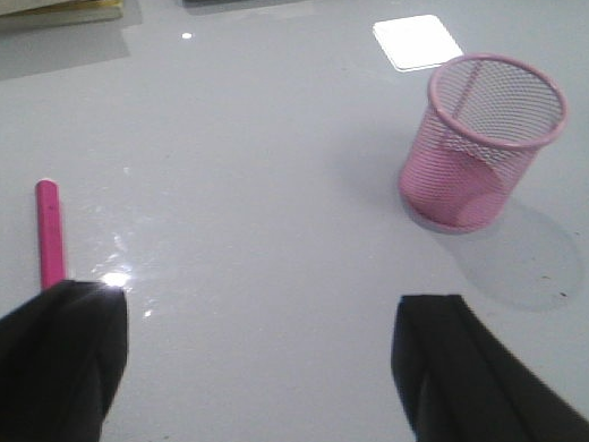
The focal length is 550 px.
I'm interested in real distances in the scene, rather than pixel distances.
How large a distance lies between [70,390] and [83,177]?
0.370 metres

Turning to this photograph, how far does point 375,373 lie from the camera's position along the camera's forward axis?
35.0 cm

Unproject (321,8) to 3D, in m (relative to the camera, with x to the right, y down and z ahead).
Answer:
(0.028, -0.220, 0.572)

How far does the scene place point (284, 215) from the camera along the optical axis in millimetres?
415

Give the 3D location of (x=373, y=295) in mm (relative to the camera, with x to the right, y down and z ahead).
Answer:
(53, 50, 381)

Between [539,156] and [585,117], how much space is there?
0.073 m

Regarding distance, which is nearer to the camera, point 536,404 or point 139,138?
point 536,404

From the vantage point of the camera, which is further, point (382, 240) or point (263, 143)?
point (263, 143)

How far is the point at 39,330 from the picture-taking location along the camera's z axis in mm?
91

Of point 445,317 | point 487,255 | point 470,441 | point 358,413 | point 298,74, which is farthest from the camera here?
point 298,74

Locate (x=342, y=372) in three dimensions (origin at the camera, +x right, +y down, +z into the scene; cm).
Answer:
(2.9, 9.3, 34.9)

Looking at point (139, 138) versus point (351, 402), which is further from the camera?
point (139, 138)

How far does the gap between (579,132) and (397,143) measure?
16.0 centimetres

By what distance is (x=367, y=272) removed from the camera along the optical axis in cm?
39.2

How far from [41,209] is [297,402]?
0.718ft

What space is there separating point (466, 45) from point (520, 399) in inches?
20.70

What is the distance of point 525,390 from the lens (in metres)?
0.084

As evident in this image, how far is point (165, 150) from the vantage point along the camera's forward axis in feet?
1.458

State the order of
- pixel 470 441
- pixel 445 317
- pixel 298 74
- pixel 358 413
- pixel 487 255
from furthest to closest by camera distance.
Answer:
pixel 298 74 → pixel 487 255 → pixel 358 413 → pixel 445 317 → pixel 470 441

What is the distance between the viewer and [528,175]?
0.455 meters

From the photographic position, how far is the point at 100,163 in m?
0.431

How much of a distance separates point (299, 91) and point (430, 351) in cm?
42.7

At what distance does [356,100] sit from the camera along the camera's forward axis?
494mm
